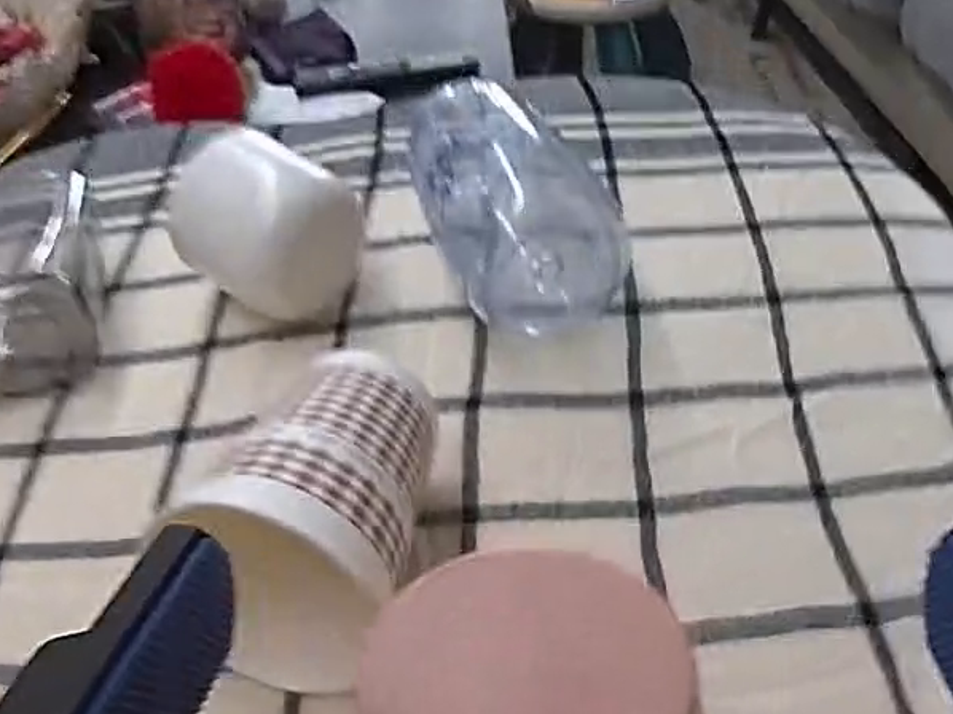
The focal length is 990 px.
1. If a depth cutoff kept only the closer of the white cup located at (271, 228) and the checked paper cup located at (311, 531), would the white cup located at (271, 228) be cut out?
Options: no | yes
yes
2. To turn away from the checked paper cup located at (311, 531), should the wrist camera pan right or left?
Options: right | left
right
